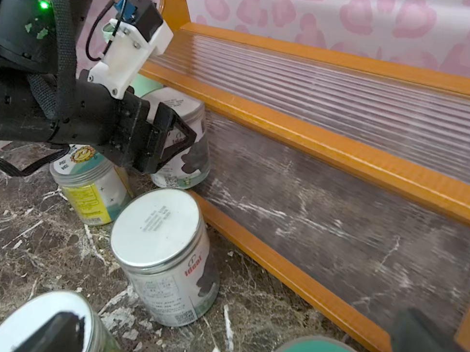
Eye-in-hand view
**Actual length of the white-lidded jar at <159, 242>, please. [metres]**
Somewhere around 0.126 metres.

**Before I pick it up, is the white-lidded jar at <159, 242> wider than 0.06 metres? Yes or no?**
Yes.

